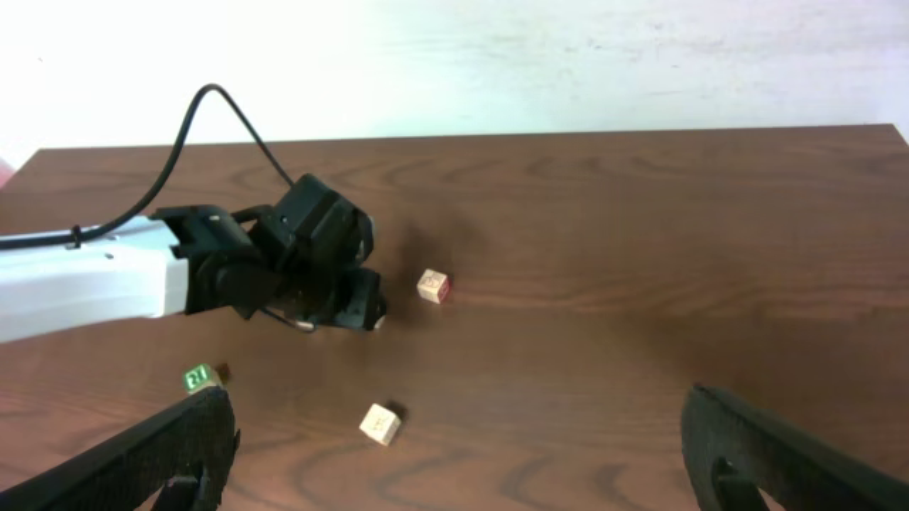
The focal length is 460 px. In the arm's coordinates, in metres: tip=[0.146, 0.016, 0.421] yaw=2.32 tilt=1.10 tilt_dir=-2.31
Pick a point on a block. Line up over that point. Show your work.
Block: pixel (379, 425)
Spot straight below the gripper: below the picture
Offset right in the picture: about -0.141 m
Offset up in the picture: about 0.131 m
Picture right, in the arm's axes = (cos(yaw), sin(yaw)) = (cos(2.32), sin(2.32)) = (-0.681, 0.732)
Picture up, in the arm's axes = (-sin(yaw), cos(yaw)) = (-0.732, -0.681)
Move = offset right * picture right + offset up * picture up = -0.141 * (-0.681, 0.732) + 0.131 * (-0.732, -0.681) = (0.000, -0.192) m
New position = tip + move = (0.146, 0.016) + (0.000, -0.192) = (0.146, -0.176) m
Length of the move = sqrt(0.000^2 + (-0.192)^2) = 0.192 m
Already lined up (within 0.02 m)? 0.192 >= 0.02, so no
